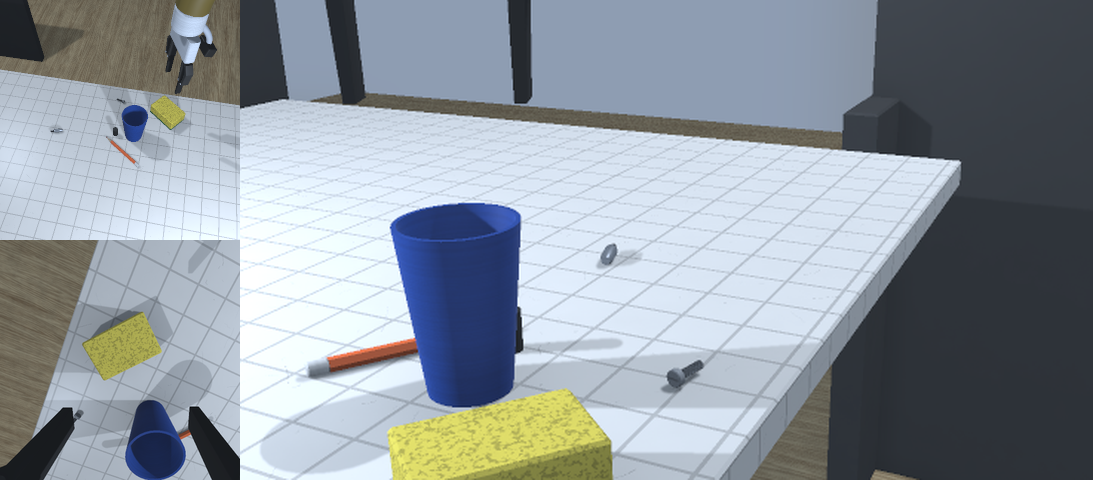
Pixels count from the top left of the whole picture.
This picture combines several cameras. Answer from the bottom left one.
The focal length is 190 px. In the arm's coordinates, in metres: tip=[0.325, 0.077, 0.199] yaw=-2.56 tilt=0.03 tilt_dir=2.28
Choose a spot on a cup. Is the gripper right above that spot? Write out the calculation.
Cup: at (155, 447)
Spot straight below the gripper: (135, 359)
Gap right in the picture ≈ 0.029 m
Gap up in the picture ≈ -0.133 m
Picture right, in the arm's axes = (cos(yaw), sin(yaw)) = (cos(-2.56), sin(-2.56)) = (-0.836, -0.549)
Picture up, in the arm's axes = (-sin(yaw), cos(yaw)) = (0.549, -0.836)
Move = gap right × picture right + gap up × picture up = 0.029 × (-0.836, -0.549) + (-0.133) × (0.549, -0.836) = (-0.097, 0.095) m
Target = tip + move = (0.325, 0.077) + (-0.097, 0.095) = (0.228, 0.172) m
Distance to move = √((-0.097)² + 0.095²) = 0.136 m
Lined up (within 0.02 m)? 0.136 ≥ 0.02, so no
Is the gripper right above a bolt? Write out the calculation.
Bolt: at (77, 416)
Spot straight below the gripper: (135, 359)
Gap right in the picture ≈ -0.101 m
Gap up in the picture ≈ -0.104 m
Picture right, in the arm's axes = (cos(yaw), sin(yaw)) = (cos(-2.56), sin(-2.56)) = (-0.836, -0.549)
Picture up, in the arm's axes = (-sin(yaw), cos(yaw)) = (0.549, -0.836)
Move = gap right × picture right + gap up × picture up = -0.101 × (-0.836, -0.549) + (-0.104) × (0.549, -0.836) = (0.027, 0.142) m
Target = tip + move = (0.325, 0.077) + (0.027, 0.142) = (0.352, 0.219) m
Distance to move = √(0.027² + 0.142²) = 0.145 m
Lined up (within 0.02 m)? 0.145 ≥ 0.02, so no
